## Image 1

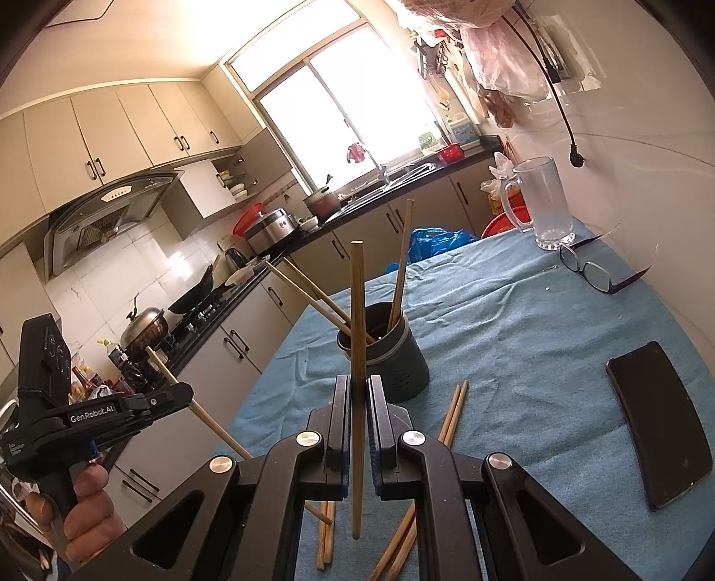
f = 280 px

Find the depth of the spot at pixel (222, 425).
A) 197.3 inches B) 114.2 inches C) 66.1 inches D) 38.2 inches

D

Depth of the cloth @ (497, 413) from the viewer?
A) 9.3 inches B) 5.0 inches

A

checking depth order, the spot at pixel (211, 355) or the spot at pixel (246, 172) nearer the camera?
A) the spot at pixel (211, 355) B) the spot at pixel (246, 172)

A

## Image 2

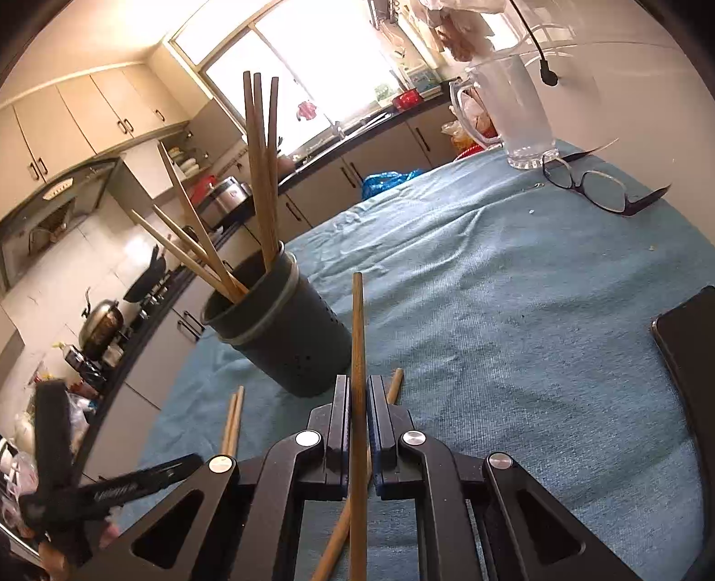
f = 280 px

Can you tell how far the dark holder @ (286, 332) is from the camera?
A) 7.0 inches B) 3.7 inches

A

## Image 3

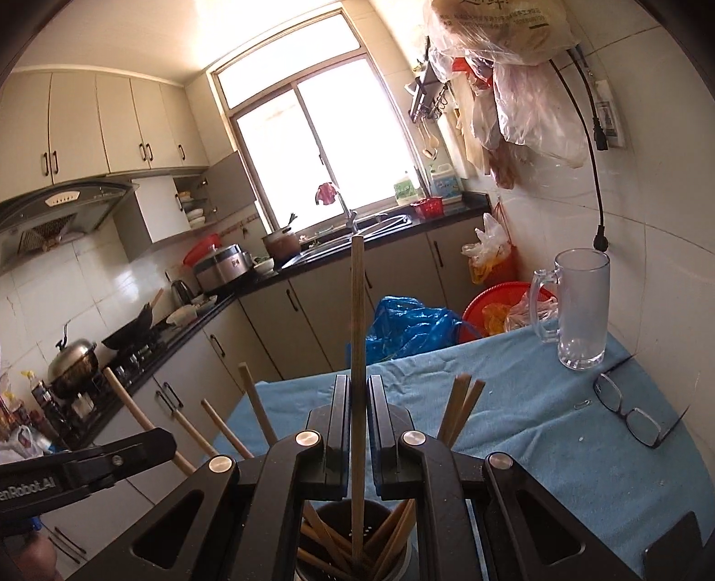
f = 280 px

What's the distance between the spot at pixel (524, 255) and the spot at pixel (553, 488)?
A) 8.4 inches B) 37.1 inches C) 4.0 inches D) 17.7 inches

B

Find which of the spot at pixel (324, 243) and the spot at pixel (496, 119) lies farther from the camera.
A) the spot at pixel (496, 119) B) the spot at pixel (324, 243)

B

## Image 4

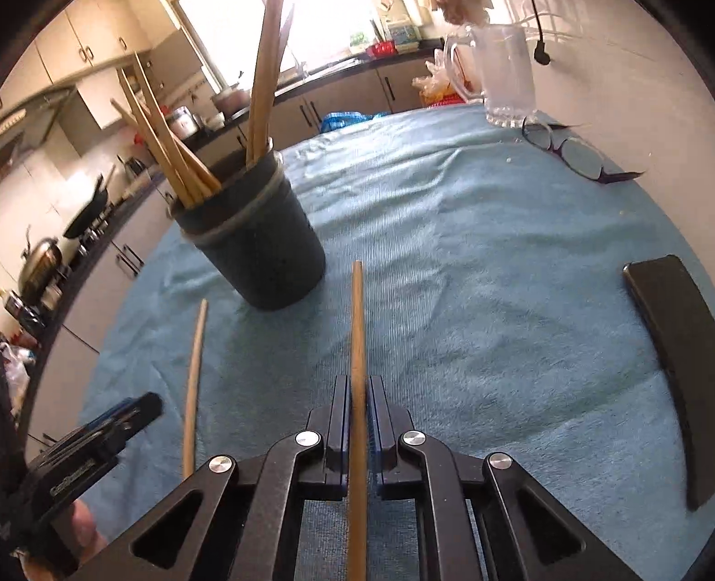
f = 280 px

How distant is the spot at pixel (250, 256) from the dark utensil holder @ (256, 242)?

0.4 inches

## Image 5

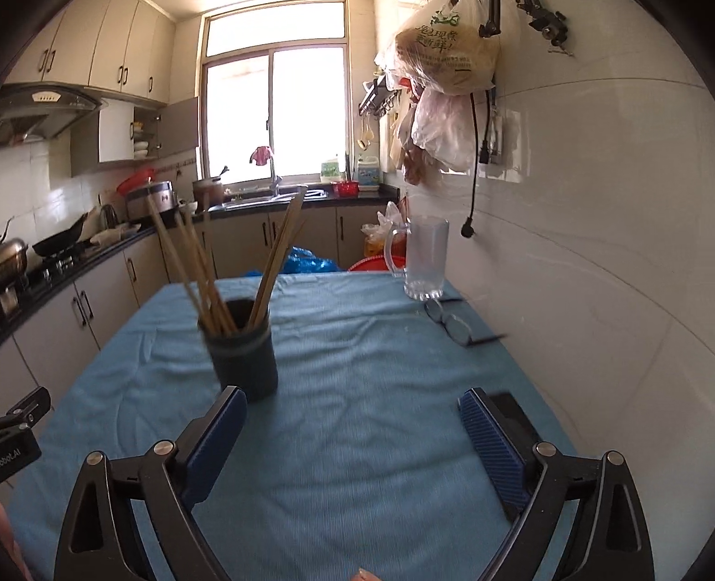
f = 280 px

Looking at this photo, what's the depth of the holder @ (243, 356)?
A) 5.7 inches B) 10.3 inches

B

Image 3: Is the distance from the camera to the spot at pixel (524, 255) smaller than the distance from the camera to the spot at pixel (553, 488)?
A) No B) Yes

A

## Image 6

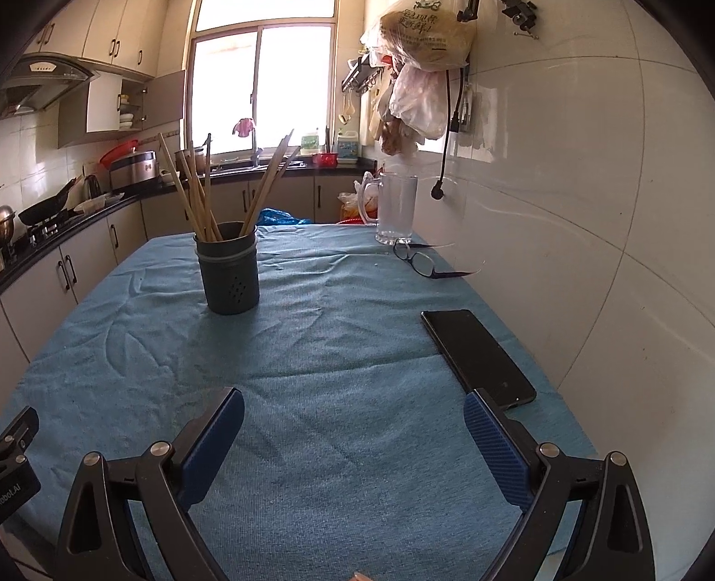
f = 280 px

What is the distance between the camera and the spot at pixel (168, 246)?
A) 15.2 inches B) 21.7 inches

B

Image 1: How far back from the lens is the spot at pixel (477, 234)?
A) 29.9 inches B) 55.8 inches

B

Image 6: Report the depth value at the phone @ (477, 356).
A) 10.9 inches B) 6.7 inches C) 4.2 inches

A

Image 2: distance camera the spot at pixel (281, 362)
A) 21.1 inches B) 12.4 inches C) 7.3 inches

C

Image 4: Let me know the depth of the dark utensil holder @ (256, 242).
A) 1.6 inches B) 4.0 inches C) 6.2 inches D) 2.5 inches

C

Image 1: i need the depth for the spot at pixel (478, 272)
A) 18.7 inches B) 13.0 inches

A

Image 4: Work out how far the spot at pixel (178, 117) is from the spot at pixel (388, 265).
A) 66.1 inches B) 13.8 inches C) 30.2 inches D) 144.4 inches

A

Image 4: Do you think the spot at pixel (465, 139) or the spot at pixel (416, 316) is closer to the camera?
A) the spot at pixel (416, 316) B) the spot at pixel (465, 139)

A

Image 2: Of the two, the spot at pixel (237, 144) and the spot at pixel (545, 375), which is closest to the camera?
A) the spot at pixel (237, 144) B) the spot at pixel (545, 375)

B

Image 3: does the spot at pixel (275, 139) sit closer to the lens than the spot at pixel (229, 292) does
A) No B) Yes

A

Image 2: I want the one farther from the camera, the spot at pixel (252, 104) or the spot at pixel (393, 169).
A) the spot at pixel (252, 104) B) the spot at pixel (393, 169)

B

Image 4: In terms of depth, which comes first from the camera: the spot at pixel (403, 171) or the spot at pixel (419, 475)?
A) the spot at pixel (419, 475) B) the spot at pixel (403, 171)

A

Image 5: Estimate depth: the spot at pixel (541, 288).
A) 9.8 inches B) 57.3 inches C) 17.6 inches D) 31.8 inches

C

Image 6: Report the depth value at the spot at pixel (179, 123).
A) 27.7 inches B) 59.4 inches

B

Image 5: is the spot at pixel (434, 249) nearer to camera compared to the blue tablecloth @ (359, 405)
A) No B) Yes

A

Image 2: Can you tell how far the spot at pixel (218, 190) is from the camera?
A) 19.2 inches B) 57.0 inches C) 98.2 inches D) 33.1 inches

B

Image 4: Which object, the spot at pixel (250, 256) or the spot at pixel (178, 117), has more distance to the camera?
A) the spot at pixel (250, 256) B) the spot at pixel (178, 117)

B

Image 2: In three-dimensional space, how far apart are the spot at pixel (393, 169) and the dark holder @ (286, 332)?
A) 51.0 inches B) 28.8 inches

A

